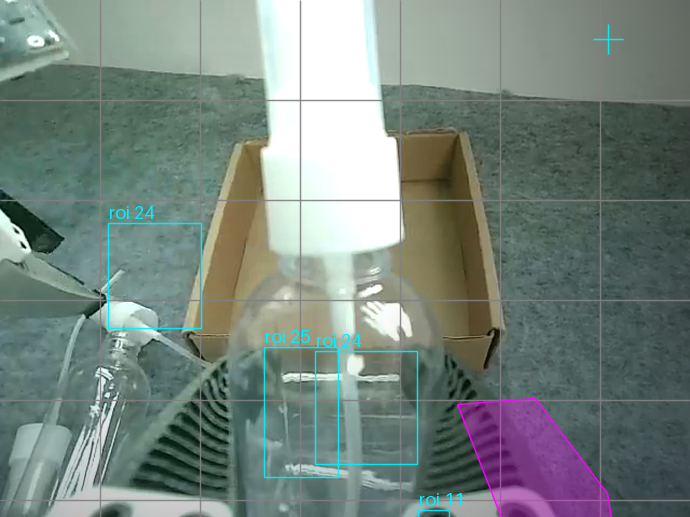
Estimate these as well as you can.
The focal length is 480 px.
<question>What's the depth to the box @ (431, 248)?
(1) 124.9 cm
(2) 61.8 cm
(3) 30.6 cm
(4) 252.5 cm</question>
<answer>3</answer>
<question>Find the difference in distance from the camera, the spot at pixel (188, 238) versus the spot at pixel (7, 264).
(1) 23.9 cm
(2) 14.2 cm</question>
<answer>2</answer>
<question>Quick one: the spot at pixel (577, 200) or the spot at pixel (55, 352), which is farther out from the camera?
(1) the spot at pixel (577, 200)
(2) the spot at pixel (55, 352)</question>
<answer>1</answer>
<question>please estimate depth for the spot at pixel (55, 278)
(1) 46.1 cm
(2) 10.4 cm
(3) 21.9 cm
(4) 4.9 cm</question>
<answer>3</answer>
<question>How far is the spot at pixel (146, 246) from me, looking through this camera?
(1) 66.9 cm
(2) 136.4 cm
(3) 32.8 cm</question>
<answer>3</answer>
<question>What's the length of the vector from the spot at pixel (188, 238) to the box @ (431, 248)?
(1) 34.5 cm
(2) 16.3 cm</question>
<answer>2</answer>
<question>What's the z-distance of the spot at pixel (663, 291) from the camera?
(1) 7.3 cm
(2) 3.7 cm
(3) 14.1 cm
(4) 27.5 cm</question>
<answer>4</answer>
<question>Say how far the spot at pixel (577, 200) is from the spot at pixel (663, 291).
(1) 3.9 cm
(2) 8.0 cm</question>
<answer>2</answer>
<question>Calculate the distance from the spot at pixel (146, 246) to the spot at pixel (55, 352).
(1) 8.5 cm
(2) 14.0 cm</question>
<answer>1</answer>
